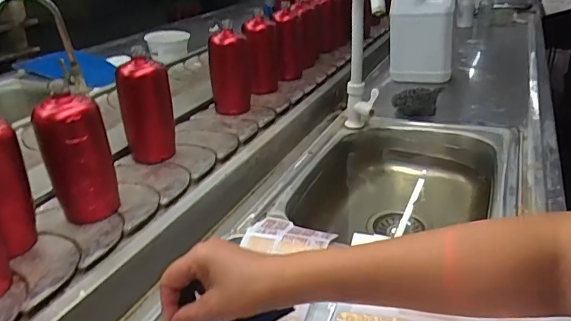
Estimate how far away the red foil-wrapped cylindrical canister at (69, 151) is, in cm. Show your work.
Opposite edges: (58, 94), (97, 221)
Physical size ~ 18.1 cm
Apparent size = sqrt((97 - 58)**2 + (221 - 94)**2) = 133 px
Focal length ~ 470 px
Depth = focal length * physical size / apparent size = 470 * 18.1 / 133 = 64.0 cm
